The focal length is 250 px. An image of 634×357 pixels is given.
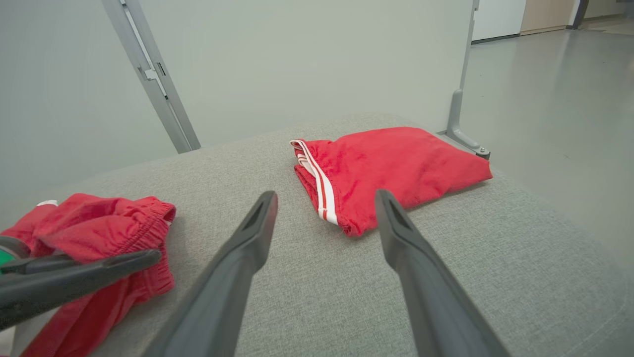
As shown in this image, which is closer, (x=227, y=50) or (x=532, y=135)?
(x=227, y=50)

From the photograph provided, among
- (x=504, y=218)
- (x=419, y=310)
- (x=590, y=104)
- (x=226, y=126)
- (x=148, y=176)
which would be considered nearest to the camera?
(x=419, y=310)

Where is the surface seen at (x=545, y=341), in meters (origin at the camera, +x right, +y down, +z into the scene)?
(0.159, 0.114, 0.162)

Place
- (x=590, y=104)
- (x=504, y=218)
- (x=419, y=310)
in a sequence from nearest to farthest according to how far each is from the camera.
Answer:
(x=419, y=310), (x=504, y=218), (x=590, y=104)

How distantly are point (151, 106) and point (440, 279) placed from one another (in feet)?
2.765

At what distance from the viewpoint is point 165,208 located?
0.254 metres

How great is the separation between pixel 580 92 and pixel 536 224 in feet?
8.304

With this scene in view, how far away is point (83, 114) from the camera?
0.654 metres

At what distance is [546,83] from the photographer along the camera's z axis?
2.036 meters

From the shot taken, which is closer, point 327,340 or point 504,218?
point 327,340

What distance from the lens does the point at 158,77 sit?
667 mm

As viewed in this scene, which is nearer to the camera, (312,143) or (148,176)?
(312,143)

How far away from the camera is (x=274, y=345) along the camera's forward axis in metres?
0.180

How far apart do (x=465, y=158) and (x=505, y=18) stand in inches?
178.96

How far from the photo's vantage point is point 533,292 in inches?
7.34

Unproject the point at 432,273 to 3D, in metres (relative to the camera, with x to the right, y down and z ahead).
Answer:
(0.032, 0.027, 0.068)

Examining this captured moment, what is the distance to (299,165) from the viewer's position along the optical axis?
33.5cm

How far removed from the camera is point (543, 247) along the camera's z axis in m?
0.213

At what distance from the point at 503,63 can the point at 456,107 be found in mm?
2398

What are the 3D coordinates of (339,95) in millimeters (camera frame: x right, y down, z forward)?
(75, -282, 827)

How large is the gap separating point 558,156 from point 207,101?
172.7 cm

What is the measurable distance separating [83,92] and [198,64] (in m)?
0.310

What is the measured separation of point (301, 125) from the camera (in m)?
0.494
